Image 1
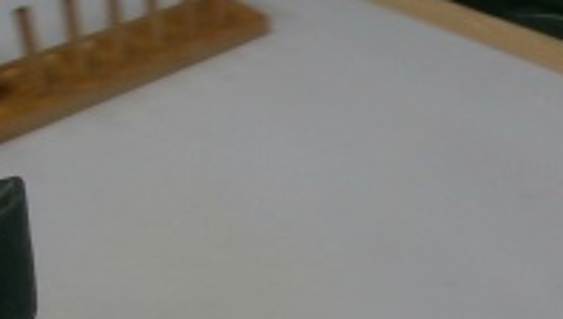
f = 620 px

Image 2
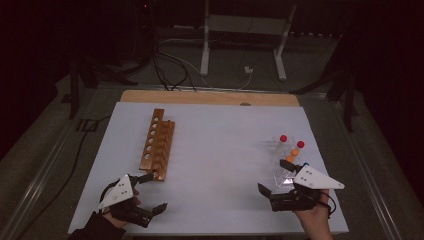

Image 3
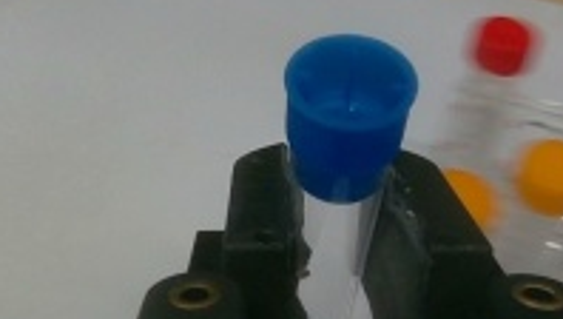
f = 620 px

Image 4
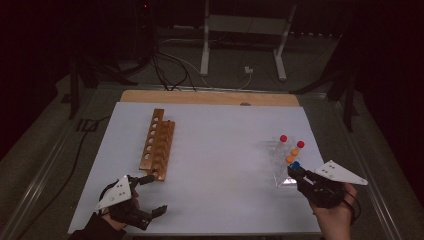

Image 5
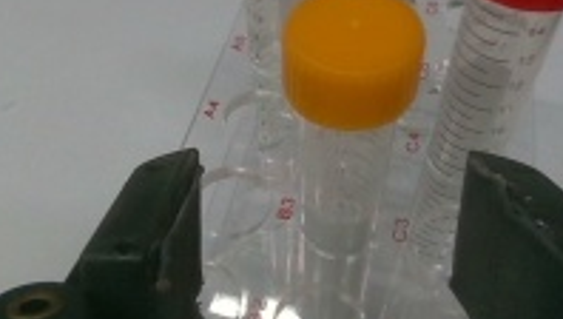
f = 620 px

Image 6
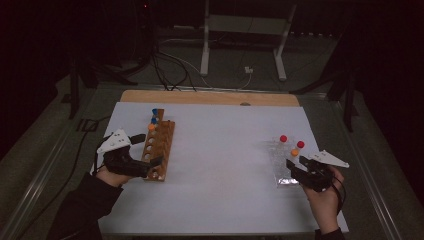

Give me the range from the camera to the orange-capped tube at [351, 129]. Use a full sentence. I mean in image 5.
The orange-capped tube at [351, 129] appears at a camera distance of 9.2 cm.
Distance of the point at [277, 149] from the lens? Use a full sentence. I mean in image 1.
The estimated depth of the point at [277, 149] from the camera is 38.4 cm.
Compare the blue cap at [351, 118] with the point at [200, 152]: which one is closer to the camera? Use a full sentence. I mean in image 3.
Of the blue cap at [351, 118] and the point at [200, 152], the lower depth value goes to the blue cap at [351, 118].
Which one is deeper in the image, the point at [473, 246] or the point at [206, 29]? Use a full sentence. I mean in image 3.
Ranking the point at [206, 29] and the point at [473, 246] by depth, the farther comes out as the point at [206, 29].
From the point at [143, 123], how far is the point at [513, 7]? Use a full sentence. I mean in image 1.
The distance of the point at [143, 123] from the point at [513, 7] is about 179.6 cm.
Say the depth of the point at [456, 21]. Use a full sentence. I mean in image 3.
The estimated depth of the point at [456, 21] from the camera is 43.1 cm.
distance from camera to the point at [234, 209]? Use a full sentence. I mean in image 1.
Looking through the camera, the point at [234, 209] is about 33.9 cm away.
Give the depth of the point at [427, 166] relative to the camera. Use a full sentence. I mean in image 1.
The estimated depth of the point at [427, 166] from the camera is 37.5 cm.
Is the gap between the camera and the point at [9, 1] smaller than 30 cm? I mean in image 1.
nope
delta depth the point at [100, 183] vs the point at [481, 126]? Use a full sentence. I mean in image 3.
The front-to-back separation from the point at [481, 126] back to the point at [100, 183] is 9.6 cm.
